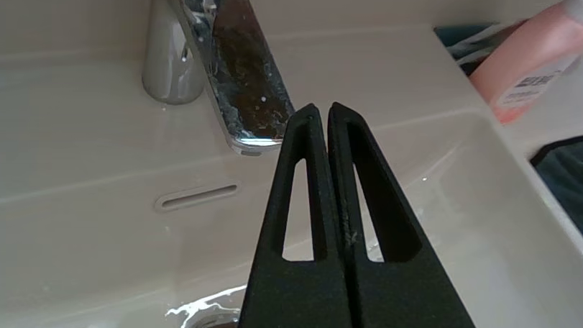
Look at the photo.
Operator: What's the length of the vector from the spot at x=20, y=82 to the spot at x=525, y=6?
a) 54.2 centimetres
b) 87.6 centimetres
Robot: a) 54.2 centimetres
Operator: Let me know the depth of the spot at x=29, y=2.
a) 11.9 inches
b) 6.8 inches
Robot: a) 11.9 inches
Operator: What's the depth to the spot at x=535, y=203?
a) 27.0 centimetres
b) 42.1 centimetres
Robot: b) 42.1 centimetres
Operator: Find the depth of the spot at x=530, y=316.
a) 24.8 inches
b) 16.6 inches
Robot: b) 16.6 inches
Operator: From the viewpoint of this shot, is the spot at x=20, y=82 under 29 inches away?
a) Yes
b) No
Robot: a) Yes
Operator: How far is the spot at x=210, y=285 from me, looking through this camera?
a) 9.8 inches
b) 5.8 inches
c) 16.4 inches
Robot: c) 16.4 inches
